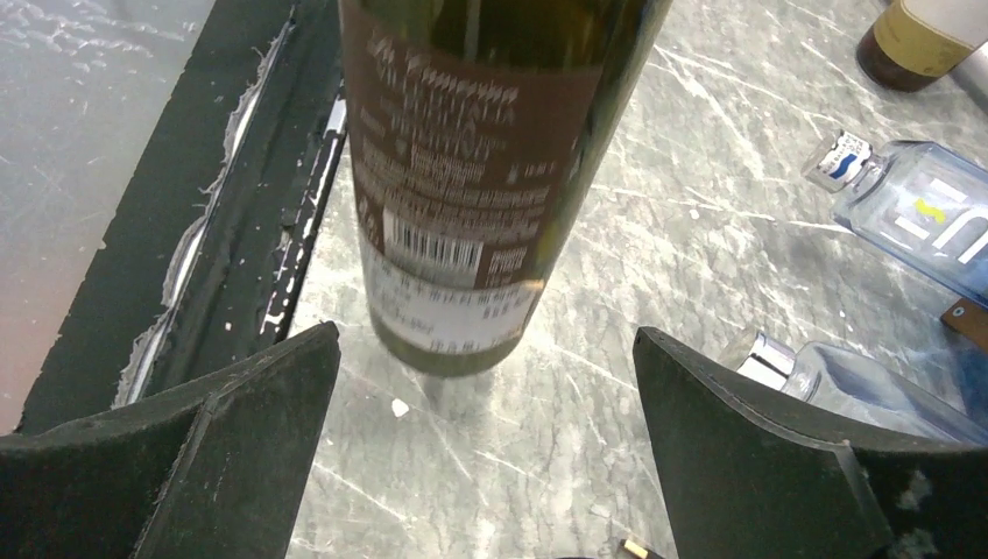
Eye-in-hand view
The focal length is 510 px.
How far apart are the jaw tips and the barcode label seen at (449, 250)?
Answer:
It measures 3 centimeters.
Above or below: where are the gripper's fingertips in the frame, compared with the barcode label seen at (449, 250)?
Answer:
The gripper's fingertips appear below the barcode label seen at (449, 250) in the frame.
